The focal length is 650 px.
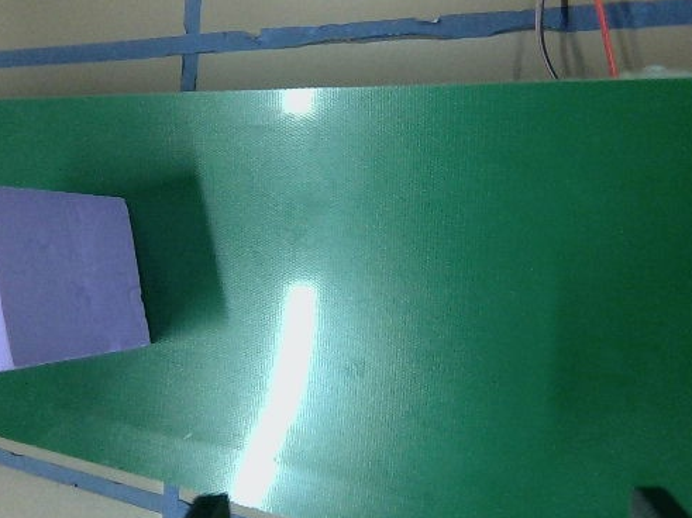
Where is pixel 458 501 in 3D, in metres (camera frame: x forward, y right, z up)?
(0.202, 0.035, -0.077)

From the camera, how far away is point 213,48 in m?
0.327

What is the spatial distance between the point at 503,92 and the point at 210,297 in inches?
5.01

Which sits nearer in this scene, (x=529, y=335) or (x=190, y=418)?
(x=529, y=335)

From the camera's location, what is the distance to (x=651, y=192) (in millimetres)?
176

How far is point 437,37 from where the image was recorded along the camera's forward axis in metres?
0.274

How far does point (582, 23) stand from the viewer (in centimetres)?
24.8

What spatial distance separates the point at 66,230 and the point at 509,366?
0.520ft

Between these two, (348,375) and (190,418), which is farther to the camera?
(190,418)

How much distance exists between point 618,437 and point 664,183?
0.073m

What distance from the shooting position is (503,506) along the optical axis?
0.196 meters

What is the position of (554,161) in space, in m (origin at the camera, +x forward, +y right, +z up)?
(0.188, 0.061, 0.029)

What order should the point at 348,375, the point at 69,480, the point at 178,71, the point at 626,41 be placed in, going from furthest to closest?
the point at 69,480
the point at 178,71
the point at 626,41
the point at 348,375

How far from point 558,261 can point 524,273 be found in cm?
1.1

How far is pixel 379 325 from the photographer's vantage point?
0.702 feet

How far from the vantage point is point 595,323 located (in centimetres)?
18.4

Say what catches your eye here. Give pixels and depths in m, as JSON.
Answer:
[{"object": "purple block", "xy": [30, 278], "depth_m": 0.218}]

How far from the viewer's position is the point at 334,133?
0.219 meters
